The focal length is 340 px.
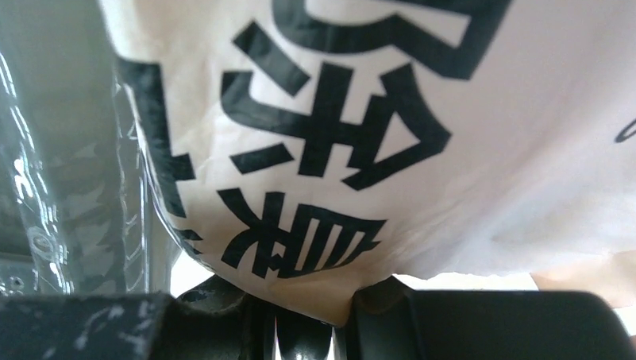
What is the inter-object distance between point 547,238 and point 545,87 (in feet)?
0.193

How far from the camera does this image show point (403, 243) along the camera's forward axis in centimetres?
8.1

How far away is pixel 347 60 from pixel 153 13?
0.027 meters

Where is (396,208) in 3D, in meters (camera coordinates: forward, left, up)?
(0.070, -0.016, -0.006)

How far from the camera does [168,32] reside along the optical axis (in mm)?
47

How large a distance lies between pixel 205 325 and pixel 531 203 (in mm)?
80

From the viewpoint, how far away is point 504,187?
75 millimetres

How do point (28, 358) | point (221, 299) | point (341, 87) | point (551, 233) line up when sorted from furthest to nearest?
1. point (551, 233)
2. point (221, 299)
3. point (341, 87)
4. point (28, 358)

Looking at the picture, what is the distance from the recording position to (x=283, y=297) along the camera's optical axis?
0.259 feet

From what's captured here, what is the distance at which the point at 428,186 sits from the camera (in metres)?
0.067

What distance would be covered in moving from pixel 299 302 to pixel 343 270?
12mm

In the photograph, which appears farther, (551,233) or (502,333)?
(551,233)

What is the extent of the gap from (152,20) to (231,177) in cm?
2.7

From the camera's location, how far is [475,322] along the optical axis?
1.27 inches

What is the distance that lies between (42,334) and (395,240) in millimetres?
64

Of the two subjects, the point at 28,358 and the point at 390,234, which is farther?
the point at 390,234

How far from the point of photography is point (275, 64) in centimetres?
4.9

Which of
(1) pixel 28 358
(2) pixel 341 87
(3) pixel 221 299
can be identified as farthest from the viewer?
(3) pixel 221 299

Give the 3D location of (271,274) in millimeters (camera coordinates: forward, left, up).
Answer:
(78, 10, -21)

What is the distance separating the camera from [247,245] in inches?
2.83

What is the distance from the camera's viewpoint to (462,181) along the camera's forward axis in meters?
0.068

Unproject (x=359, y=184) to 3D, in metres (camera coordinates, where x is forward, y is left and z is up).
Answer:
(0.063, -0.008, -0.001)

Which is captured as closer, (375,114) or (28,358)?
(28,358)
